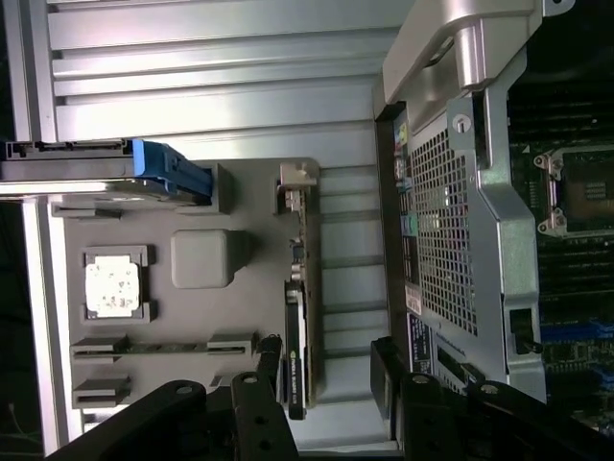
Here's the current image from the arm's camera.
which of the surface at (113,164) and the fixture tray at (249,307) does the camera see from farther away fixture tray at (249,307)
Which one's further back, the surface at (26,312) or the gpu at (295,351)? surface at (26,312)
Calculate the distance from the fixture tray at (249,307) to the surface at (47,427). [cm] 21.1
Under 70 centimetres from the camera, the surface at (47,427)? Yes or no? Yes.
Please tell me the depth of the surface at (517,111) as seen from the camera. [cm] 30.7
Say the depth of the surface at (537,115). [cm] 30.8
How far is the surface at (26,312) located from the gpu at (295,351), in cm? 127.3
